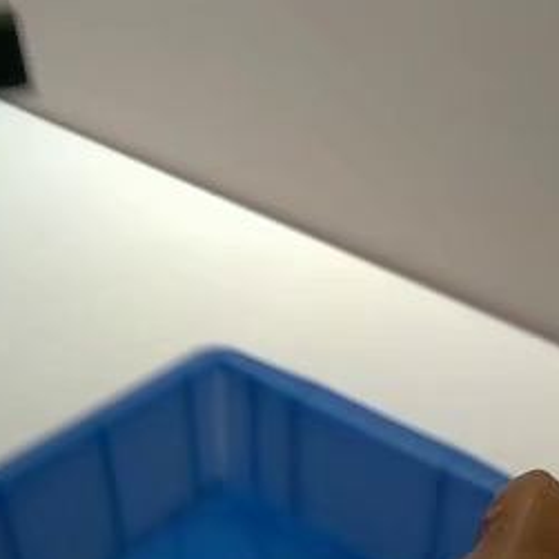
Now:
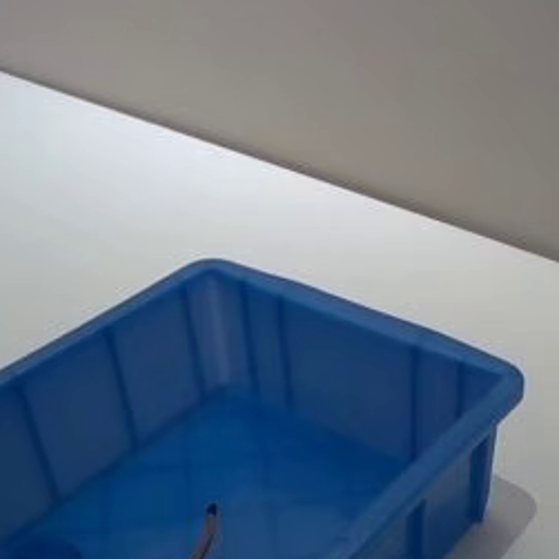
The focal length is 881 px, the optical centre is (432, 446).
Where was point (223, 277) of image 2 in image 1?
[233, 371]
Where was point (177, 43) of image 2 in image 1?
[185, 88]
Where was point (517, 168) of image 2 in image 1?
[539, 253]
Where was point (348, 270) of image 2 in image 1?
[355, 348]
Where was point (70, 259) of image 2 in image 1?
[56, 315]
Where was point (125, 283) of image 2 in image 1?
[116, 348]
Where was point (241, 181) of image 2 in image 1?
[244, 239]
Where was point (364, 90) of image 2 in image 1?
[381, 156]
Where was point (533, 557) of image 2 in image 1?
out of view
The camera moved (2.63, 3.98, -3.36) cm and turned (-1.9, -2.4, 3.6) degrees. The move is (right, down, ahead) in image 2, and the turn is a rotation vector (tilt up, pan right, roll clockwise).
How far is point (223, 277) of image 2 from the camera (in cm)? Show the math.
Match in image 1: (233, 371)
Lens distortion: small
Corrected for the turn = (233, 371) rotated by (1.9, 2.4, -3.6) degrees = (266, 354)
Parallax in y = 354 − 277 = 77 px
Pixels from centre = 354 − 446 = -92 px
Depth = (focal length × move down − pixels from centre × move ahead) ÷ parallax = (881 × 3.98 − (-92) × (-3.36)) ÷ 77 = (3506.38 − 309.12) ÷ 77 = 3197.26 ÷ 77 = 41.5 cm
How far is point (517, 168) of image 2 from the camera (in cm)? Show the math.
Match in image 1: (539, 253)
Lens distortion: small
Corrected for the turn = (539, 253) rotated by (1.9, 2.4, -3.6) degrees = (564, 213)
Parallax in x = 564 − 517 = 47 px
Pixels from centre = 564 − 432 = 132 px
Depth = (focal length × move right − pixels from centre × move ahead) ÷ parallax = (881 × 2.63 − 132 × (-3.36)) ÷ 47 = (2317.03 − (-443.52)) ÷ 47 = 2760.55 ÷ 47 = 58.7 cm
